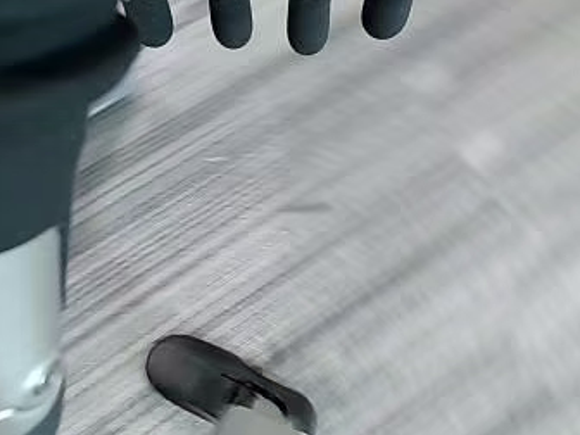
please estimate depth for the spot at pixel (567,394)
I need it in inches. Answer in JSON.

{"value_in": 22.9}

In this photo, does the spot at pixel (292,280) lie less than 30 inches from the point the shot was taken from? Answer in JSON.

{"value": true}

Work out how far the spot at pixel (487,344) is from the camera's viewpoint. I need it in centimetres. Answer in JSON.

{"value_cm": 59.0}

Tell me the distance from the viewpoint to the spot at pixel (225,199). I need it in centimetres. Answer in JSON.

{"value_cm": 59.8}

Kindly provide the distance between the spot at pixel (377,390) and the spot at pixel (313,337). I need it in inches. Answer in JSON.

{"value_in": 3.3}

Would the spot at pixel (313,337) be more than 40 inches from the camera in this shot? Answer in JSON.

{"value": false}

